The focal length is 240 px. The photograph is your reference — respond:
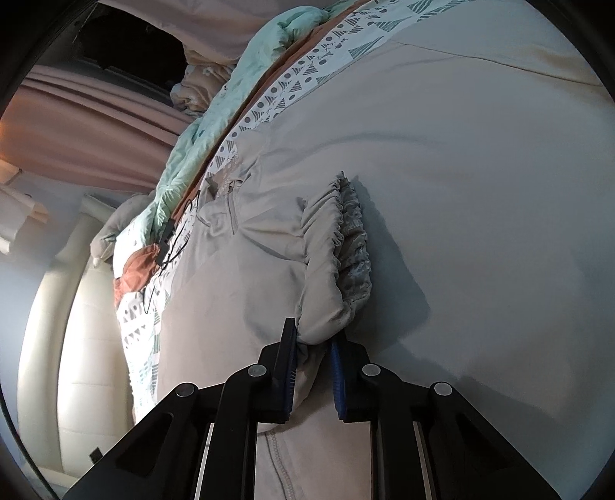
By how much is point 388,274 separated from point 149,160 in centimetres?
155.8

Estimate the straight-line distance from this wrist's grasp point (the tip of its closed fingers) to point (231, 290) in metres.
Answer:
0.116

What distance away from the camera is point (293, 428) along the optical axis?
11.5 centimetres

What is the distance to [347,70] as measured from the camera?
234 millimetres

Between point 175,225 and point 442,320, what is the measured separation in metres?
0.767

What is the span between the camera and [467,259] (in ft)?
0.275

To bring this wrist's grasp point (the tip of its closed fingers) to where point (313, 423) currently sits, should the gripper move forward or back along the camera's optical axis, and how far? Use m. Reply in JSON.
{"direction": "back", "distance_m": 0.021}

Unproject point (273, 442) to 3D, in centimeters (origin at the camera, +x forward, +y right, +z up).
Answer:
(12.0, -2.4, -11.4)

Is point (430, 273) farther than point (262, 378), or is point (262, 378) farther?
point (430, 273)

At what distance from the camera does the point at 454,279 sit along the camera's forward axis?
0.086 metres

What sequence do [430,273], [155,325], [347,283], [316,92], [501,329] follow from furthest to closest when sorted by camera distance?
1. [155,325]
2. [316,92]
3. [347,283]
4. [430,273]
5. [501,329]

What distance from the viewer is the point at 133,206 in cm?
105.5

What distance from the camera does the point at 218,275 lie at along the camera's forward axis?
242mm

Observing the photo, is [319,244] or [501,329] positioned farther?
[319,244]

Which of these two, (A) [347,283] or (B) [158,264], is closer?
(A) [347,283]

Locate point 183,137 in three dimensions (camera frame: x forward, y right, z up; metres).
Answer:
(0.919, -0.624, 0.625)

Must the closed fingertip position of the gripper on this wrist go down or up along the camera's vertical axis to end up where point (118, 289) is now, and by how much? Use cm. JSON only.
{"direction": "down", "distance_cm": 6.7}

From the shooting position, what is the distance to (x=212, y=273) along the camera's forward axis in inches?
9.96

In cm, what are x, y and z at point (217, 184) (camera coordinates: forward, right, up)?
(38.8, -16.9, 14.4)

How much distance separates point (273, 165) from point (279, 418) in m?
0.255

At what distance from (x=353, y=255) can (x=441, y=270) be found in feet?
0.152

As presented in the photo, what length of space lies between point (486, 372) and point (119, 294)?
3.616 ft

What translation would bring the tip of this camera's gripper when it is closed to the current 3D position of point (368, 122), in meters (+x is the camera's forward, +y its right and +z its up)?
(0.033, 0.045, 0.150)

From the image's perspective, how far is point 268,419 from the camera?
0.062 m

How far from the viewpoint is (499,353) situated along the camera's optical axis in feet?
0.203

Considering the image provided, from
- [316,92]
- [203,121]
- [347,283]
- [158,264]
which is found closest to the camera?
[347,283]

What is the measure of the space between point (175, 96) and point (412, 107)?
4.710ft
